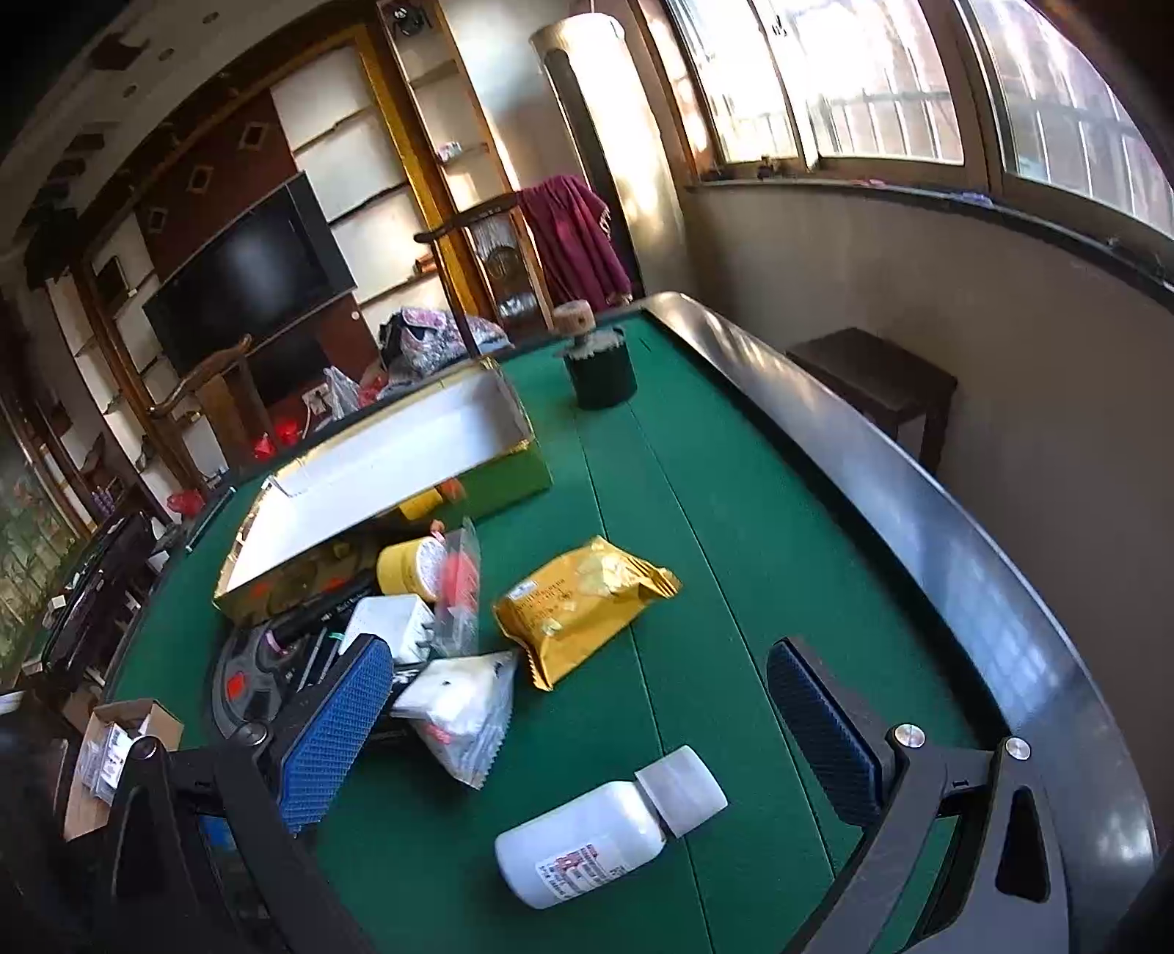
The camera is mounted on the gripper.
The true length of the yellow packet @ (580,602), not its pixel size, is 73 millimetres.
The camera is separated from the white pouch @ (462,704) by 175 millimetres.
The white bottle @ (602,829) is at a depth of 120 millimetres.
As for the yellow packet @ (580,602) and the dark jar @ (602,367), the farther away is the dark jar.
